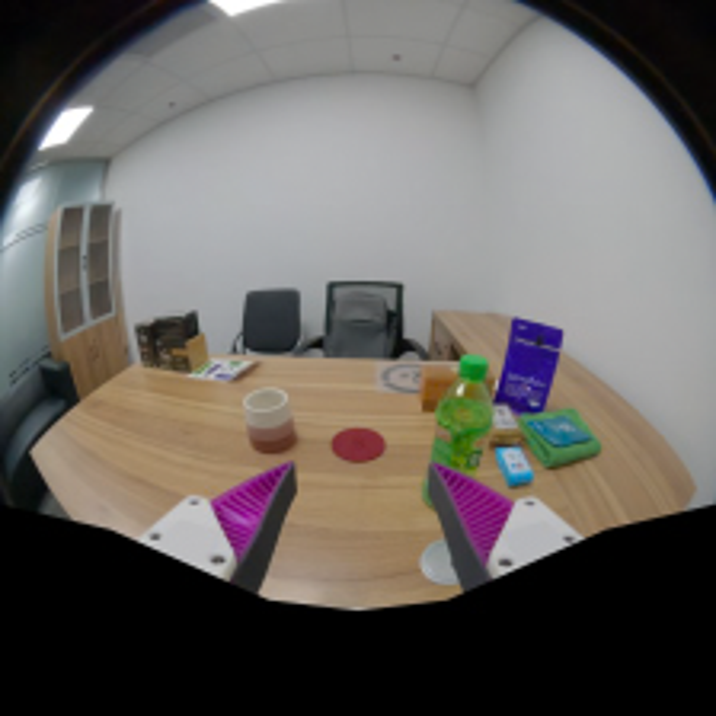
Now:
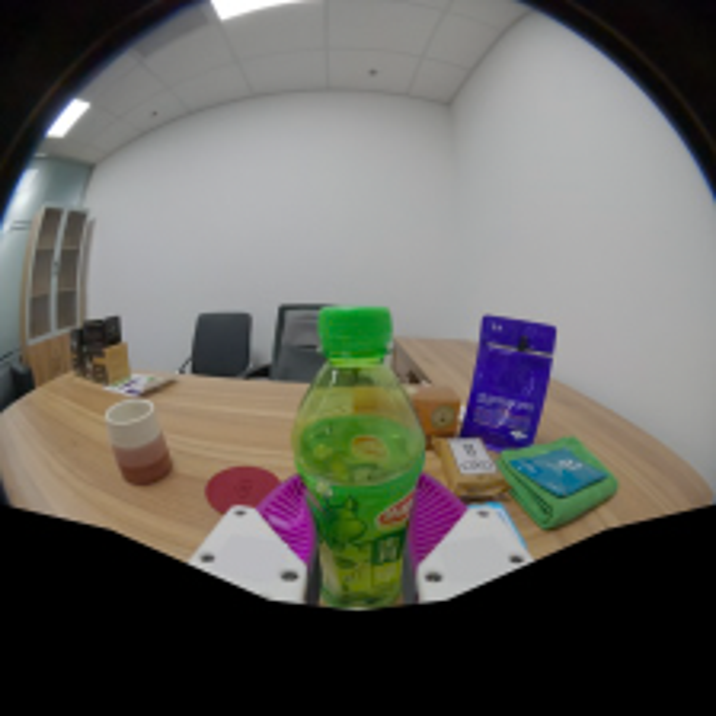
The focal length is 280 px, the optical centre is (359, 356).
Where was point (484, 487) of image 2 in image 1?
[509, 437]
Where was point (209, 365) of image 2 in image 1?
[261, 340]
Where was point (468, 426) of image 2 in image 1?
[500, 395]
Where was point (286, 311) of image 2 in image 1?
[334, 288]
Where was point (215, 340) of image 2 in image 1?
[266, 315]
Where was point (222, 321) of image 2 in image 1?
[270, 298]
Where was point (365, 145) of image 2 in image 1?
[396, 127]
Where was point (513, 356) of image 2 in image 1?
[532, 348]
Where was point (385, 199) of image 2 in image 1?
[418, 179]
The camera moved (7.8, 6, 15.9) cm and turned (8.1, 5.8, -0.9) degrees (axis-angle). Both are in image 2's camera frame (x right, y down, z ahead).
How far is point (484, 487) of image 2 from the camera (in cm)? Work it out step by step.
Same point in image 1: (509, 437)
Lens distortion: too large to triangulate
Depth by eye ≈ 24.9 cm
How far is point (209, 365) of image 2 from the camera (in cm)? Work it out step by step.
Same point in image 1: (261, 340)
Lens distortion: too large to triangulate
Depth by eye ≈ 140.7 cm
